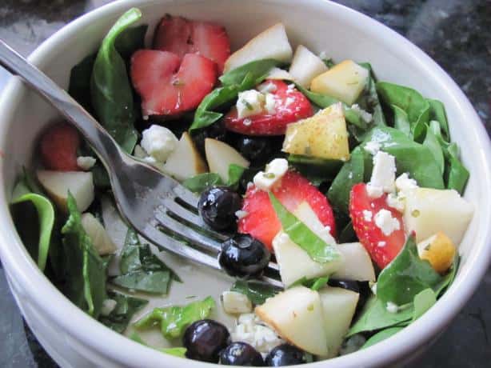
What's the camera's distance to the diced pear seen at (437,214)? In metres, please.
About 0.354 metres.
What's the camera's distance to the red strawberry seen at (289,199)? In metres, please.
About 0.373 metres.
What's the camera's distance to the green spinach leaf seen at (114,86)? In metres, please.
About 0.393 metres.
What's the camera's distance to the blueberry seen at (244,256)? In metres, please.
About 0.350 metres.
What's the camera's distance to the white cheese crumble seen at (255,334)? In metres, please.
About 0.341 metres.
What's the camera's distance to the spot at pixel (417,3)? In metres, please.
About 0.507 metres.
